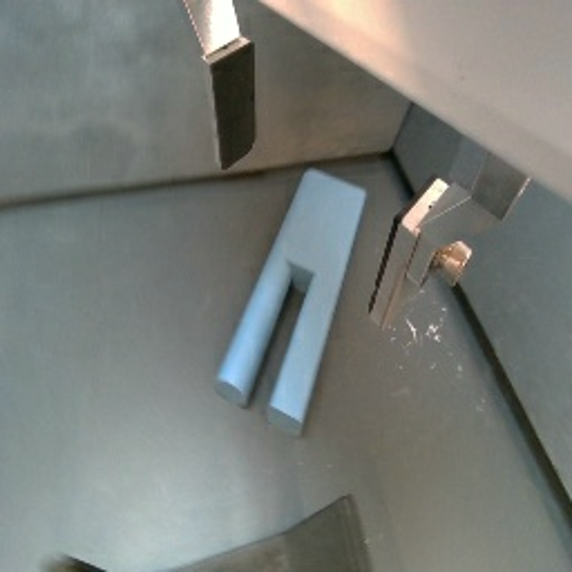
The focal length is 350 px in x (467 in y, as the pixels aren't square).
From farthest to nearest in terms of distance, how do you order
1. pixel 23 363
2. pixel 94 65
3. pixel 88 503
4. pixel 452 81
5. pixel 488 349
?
pixel 94 65 > pixel 488 349 > pixel 23 363 > pixel 88 503 > pixel 452 81

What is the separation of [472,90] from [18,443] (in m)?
0.24

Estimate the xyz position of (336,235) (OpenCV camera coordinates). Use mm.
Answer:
(40, -28, 246)

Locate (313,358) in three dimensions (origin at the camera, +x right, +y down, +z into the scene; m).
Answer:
(0.020, 0.030, 0.202)

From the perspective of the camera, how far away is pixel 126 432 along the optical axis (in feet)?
0.64

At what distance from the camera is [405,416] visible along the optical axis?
209 mm

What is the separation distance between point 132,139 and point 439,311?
0.817 feet

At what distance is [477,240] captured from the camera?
24.4cm

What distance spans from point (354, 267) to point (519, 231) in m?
0.11

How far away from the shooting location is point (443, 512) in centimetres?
18.6

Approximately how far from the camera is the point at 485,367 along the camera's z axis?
22.7 centimetres

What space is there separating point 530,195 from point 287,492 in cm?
21.2

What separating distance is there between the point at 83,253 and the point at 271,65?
0.18 m

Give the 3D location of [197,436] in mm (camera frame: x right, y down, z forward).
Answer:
(-46, 63, 197)

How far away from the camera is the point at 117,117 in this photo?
10.51 inches

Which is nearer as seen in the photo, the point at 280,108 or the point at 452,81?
the point at 452,81

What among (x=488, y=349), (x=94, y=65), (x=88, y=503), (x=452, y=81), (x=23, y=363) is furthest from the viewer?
(x=94, y=65)

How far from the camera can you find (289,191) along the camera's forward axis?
0.29m

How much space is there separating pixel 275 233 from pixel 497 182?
0.640ft

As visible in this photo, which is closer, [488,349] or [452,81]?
[452,81]

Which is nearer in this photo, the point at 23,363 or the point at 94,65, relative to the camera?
the point at 23,363

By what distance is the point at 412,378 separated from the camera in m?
0.22

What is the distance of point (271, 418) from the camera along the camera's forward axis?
20.0 centimetres
